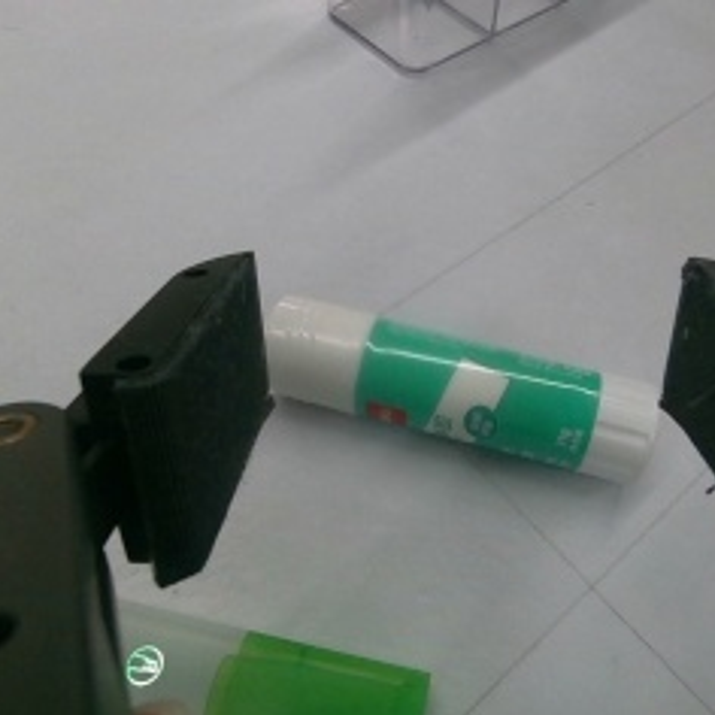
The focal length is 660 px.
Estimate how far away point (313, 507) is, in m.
0.161
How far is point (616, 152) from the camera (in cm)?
23.3
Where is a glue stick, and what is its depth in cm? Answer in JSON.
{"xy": [549, 413], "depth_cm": 15.2}
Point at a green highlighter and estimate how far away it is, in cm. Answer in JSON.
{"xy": [262, 680], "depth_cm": 12.8}
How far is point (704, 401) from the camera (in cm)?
10.3
